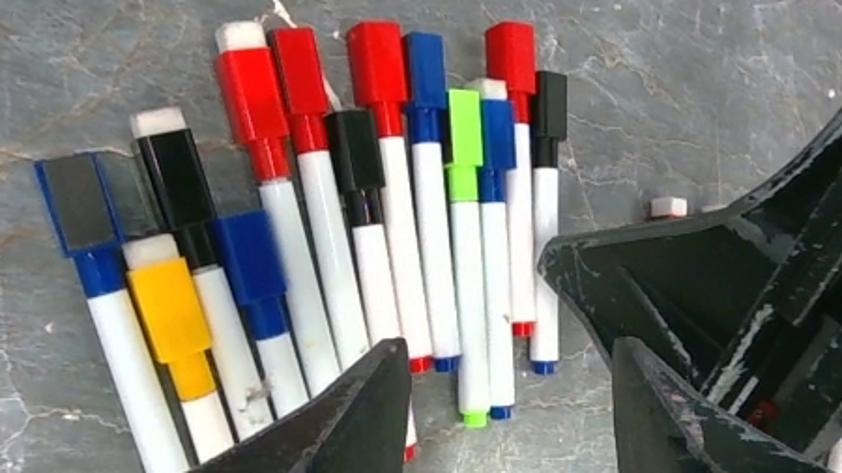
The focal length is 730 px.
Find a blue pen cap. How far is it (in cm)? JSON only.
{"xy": [244, 236], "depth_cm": 18.8}
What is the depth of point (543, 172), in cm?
25.0
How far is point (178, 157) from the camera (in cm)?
17.9
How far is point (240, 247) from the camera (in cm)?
18.7
